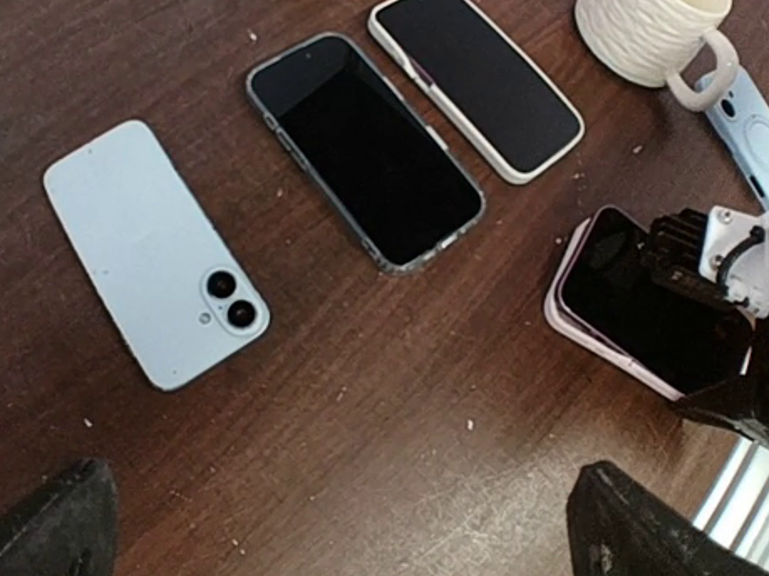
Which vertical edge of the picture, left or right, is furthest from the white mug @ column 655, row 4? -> left
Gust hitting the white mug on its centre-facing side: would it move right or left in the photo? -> right
